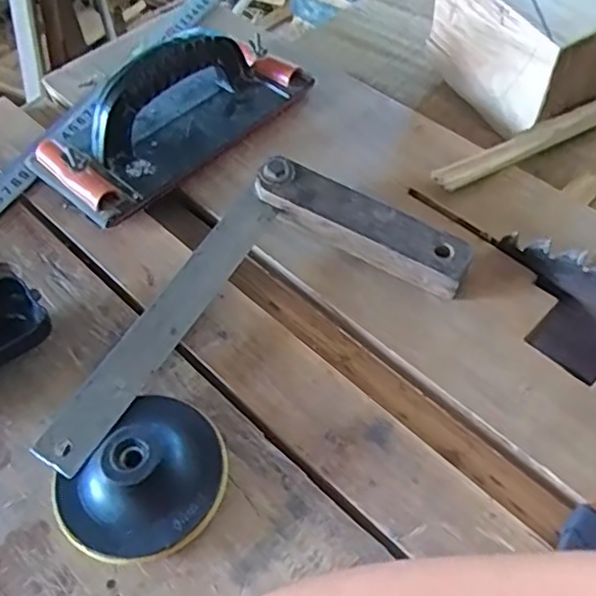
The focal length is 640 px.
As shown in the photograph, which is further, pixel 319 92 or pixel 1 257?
pixel 319 92

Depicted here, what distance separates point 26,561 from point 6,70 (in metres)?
2.094

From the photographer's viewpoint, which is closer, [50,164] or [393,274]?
[393,274]

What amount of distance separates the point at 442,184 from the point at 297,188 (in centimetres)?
11.0

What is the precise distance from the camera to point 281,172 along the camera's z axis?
1.421 feet

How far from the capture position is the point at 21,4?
4.133 ft

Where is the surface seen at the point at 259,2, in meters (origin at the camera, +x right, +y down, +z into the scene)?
(-0.133, -1.034, 2.241)

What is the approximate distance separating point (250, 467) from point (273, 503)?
0.024 metres

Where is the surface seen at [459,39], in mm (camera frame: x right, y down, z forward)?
(139, -222, 552)

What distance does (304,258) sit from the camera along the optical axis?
1.440ft

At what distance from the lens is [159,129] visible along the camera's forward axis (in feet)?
1.673

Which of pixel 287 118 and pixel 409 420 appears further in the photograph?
pixel 287 118

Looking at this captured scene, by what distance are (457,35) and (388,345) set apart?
1.006 feet

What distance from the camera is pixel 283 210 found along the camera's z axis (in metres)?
0.436

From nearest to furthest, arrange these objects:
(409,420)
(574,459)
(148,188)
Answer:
(574,459) < (409,420) < (148,188)

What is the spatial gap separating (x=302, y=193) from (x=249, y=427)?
0.158m

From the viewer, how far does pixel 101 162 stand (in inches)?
18.90

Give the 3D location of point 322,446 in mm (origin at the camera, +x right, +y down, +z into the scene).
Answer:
(14, 83, 360)

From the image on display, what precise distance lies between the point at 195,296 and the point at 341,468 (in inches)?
5.31

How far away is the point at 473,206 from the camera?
1.538 ft

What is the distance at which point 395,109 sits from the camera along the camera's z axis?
1.817ft

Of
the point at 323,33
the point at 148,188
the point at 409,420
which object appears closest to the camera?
the point at 409,420

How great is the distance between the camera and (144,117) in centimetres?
49.4
